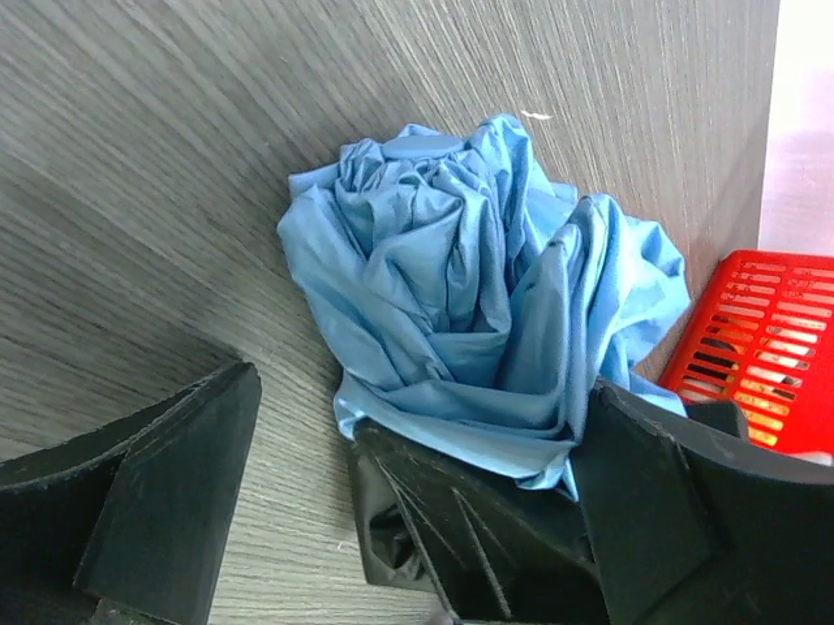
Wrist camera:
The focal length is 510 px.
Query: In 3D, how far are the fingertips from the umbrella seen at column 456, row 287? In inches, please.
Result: 1.4 inches
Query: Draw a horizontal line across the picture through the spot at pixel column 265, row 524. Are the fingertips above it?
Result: yes
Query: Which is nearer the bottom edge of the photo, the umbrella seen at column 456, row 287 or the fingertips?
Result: the fingertips
